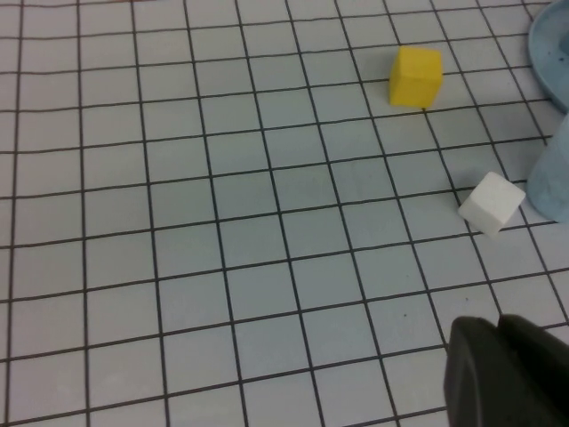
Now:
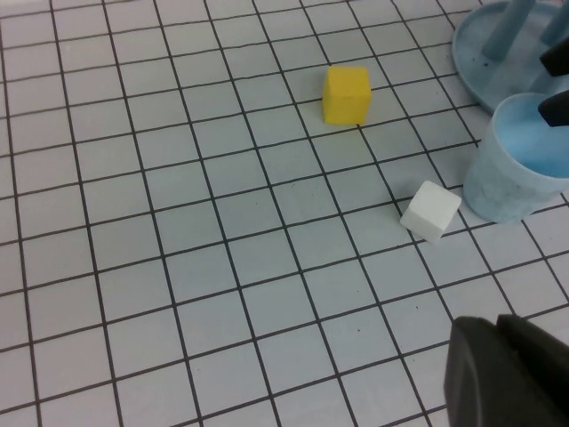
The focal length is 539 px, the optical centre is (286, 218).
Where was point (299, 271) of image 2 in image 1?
[350, 250]
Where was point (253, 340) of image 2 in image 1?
[299, 312]
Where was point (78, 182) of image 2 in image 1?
[142, 141]
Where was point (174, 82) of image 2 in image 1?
[242, 50]
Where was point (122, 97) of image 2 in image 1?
[190, 61]
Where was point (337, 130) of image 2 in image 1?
[401, 112]
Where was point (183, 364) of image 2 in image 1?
[229, 327]
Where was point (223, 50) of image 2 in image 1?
[293, 22]
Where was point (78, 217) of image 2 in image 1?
[140, 174]
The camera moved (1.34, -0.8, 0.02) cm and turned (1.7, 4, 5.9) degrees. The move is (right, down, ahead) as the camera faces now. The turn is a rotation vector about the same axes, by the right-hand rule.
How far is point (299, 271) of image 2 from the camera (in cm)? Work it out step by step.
Same point in image 1: (350, 250)
Lens distortion: small
Corrected for the turn = (350, 250) rotated by (-1.7, -4, -5.9) degrees = (316, 261)
Shift in x = 316 − 299 = 17 px
Pixels from centre = 316 − 286 = 30 px
Depth = (focal length × move right − pixels from centre × move ahead) / shift = (539 × 1.34 − 30 × 0.02) / 17 = (722.26 − 0.6) / 17 = 721.66 / 17 = 42.5 cm
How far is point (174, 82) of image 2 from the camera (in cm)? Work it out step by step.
Same point in image 1: (242, 50)
Lens distortion: small
Corrected for the turn = (242, 50) rotated by (-1.7, -4, -5.9) degrees = (188, 73)
Shift in x = 188 − 174 = 14 px
Pixels from centre = 188 − 286 = -98 px
Depth = (focal length × move right − pixels from centre × move ahead) / shift = (539 × 1.34 − (-98) × 0.02) / 14 = (722.26 − (-1.96)) / 14 = 724.22 / 14 = 51.7 cm
